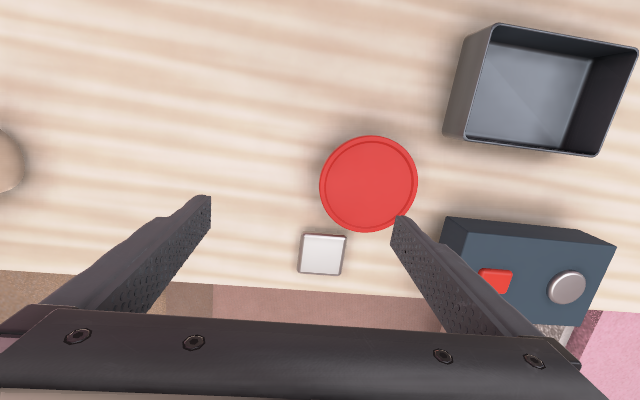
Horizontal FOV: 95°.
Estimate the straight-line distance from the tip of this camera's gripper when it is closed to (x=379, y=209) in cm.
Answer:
13.0

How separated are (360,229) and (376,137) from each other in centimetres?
9.9

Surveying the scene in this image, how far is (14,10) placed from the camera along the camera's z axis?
11.06 inches

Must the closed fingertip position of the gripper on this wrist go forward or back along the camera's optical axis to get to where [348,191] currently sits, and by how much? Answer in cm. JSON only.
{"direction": "forward", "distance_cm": 9.7}

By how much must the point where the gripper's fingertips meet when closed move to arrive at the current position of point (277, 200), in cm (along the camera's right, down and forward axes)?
(-4.1, -1.5, 15.0)

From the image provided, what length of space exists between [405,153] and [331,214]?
0.098m

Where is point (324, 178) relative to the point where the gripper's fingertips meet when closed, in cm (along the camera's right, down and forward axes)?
(1.6, -3.7, 8.9)

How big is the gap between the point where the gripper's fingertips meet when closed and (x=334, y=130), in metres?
0.164

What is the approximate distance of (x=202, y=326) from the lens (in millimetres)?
70

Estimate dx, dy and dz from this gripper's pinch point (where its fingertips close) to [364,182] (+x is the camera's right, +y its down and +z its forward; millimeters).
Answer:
(57, -33, 96)

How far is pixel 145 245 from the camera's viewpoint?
12.2 cm

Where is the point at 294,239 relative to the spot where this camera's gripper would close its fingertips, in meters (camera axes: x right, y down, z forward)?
(-0.022, 0.036, 0.168)

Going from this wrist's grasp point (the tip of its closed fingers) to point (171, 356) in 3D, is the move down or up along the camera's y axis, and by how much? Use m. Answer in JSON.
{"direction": "down", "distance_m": 0.017}

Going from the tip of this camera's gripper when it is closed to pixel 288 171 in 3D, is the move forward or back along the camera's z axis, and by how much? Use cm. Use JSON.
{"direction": "forward", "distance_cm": 14.1}

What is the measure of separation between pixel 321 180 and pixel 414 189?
0.099m

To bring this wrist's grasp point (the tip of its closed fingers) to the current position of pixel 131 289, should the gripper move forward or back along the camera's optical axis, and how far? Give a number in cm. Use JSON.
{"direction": "back", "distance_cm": 10.2}

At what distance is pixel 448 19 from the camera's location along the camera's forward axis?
1.023 feet

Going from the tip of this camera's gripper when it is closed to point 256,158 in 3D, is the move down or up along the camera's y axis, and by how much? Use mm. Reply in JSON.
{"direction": "up", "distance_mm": 64}

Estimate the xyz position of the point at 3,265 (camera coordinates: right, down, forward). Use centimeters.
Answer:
(-38.6, 8.0, 35.6)

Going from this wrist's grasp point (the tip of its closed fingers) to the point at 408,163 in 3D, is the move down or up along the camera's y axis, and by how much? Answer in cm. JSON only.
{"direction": "up", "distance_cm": 5.3}
